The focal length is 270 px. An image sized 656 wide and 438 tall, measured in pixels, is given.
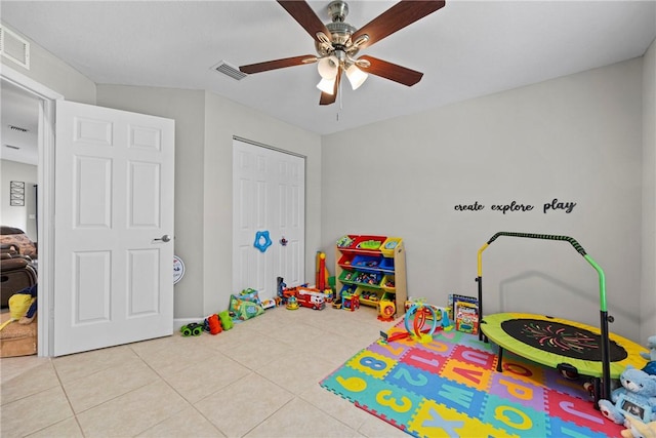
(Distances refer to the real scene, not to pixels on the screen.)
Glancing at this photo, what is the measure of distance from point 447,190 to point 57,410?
382 cm

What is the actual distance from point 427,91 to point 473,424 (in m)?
2.91

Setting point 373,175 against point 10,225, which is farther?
point 10,225

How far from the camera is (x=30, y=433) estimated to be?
149 centimetres

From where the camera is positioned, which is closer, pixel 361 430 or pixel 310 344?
pixel 361 430

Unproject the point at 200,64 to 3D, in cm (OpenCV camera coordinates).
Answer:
(-115, -140, 243)

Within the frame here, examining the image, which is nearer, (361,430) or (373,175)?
(361,430)

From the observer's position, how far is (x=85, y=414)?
163cm

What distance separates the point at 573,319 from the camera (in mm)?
2521

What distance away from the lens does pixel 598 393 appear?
5.64ft

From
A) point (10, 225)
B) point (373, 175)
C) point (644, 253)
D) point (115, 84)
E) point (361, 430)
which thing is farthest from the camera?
point (10, 225)

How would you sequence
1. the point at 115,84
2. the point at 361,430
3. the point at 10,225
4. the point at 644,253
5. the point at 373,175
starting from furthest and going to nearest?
1. the point at 10,225
2. the point at 373,175
3. the point at 115,84
4. the point at 644,253
5. the point at 361,430

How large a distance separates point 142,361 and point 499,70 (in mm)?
4042

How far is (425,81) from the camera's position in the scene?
2.69 m

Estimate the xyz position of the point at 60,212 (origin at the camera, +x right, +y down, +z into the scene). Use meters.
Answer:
(-2.30, -0.05, 2.31)

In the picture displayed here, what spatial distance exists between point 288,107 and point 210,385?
2965 millimetres

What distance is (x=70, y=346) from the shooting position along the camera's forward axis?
233 cm

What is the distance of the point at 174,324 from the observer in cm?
285

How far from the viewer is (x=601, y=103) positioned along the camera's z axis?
2.42 meters

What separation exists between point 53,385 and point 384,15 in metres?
3.20

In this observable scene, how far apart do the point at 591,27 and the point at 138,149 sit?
3848 millimetres

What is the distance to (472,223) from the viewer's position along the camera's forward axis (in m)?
3.08

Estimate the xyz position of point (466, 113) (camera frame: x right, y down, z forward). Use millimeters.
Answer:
(1606, -1221, 3100)
